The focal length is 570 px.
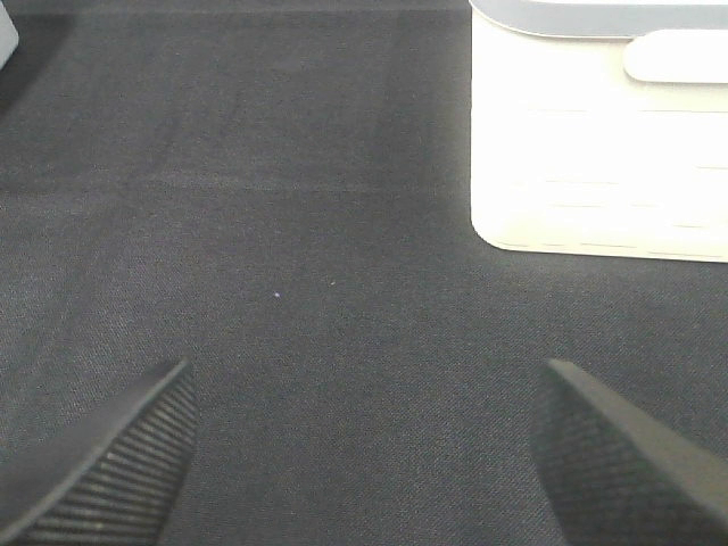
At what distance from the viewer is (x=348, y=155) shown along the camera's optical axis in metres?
0.51

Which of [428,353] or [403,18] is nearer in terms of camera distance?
[428,353]

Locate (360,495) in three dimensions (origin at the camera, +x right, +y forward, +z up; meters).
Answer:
(-0.002, 0.333, -0.141)

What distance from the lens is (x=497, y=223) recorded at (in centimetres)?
41.4

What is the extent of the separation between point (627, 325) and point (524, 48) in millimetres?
204

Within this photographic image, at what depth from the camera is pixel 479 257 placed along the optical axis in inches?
17.05

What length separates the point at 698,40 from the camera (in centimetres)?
27.1

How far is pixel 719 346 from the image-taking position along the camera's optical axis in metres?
0.38

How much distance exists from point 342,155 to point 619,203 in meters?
0.24

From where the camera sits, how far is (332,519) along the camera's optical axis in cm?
32.6

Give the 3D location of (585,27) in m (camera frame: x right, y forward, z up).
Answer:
(0.108, 0.279, 0.110)

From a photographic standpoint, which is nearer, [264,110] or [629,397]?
[629,397]

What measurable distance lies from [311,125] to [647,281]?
319 millimetres

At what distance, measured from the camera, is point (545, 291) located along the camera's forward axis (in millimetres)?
410

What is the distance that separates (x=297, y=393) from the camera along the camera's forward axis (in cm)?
37.5

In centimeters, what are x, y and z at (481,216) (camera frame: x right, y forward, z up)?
(8.8, 42.5, 2.7)

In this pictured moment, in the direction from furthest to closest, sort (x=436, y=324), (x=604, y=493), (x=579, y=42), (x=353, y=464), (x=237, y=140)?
(x=237, y=140)
(x=436, y=324)
(x=353, y=464)
(x=579, y=42)
(x=604, y=493)

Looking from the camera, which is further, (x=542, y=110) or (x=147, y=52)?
(x=147, y=52)

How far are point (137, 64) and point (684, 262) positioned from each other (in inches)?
22.25

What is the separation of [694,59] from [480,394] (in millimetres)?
221

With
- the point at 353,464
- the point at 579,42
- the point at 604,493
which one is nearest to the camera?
the point at 604,493

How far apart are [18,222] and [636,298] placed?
0.50m

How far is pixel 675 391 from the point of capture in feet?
1.18
